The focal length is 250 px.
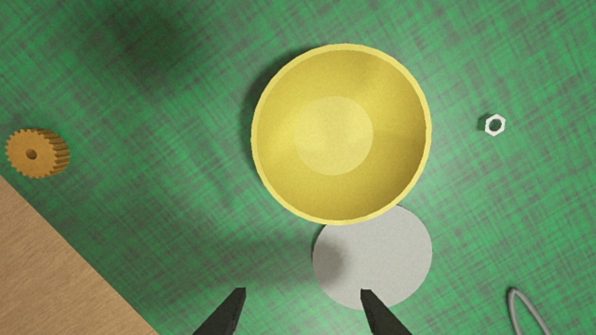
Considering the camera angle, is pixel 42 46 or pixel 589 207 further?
pixel 589 207

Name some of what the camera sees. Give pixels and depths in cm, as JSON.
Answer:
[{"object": "coaster", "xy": [372, 258], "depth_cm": 18.9}, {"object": "bowl", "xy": [341, 134], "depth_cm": 16.9}, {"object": "nut", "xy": [496, 125], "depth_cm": 17.2}, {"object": "gear", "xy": [37, 153], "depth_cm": 16.1}]

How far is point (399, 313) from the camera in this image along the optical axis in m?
0.205

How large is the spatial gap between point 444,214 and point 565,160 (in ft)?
0.308

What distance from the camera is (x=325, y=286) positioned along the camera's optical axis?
19.3 centimetres

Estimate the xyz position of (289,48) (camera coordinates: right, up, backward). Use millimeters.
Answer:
(-6, 77, -161)

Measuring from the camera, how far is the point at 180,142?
6.77 inches

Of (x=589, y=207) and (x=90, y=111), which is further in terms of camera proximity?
(x=589, y=207)

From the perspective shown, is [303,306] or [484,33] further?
[303,306]

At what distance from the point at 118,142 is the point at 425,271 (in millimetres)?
243

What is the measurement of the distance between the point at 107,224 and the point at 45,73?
0.108 m

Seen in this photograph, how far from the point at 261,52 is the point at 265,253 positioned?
0.471ft

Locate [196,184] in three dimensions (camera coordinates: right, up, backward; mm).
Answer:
(-72, -12, -178)

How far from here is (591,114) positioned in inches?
6.88

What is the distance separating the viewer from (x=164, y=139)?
0.171 meters

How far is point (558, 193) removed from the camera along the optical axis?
186mm

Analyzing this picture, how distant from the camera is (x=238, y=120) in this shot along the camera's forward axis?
0.170 m

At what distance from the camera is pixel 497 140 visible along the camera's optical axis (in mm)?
177
